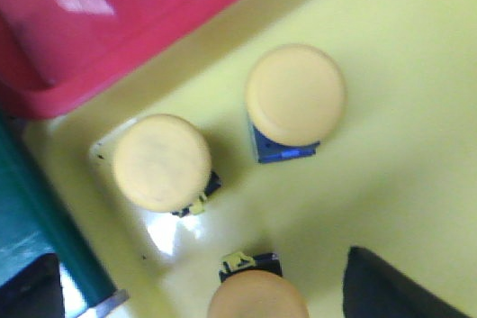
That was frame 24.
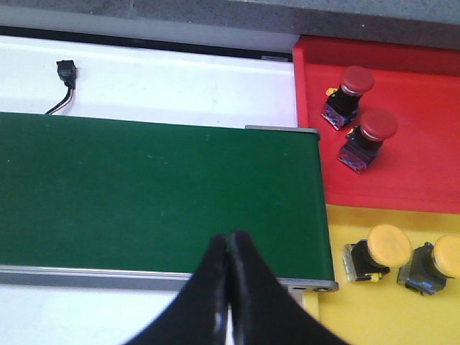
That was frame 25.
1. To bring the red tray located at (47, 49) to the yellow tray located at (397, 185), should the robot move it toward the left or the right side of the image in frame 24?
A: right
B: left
A
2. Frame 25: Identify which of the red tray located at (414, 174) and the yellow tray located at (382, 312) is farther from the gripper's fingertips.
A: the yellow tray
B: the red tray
B
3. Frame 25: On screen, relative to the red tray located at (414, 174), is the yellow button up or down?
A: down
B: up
A
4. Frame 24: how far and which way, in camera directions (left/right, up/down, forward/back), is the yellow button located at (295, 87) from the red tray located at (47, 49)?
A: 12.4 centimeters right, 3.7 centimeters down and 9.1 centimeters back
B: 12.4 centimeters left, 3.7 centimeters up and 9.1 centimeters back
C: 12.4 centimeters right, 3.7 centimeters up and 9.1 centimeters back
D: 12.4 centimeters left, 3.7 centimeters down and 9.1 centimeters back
A
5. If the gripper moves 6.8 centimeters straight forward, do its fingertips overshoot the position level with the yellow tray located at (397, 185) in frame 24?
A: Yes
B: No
B
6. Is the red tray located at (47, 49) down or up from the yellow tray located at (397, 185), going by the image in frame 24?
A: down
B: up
B
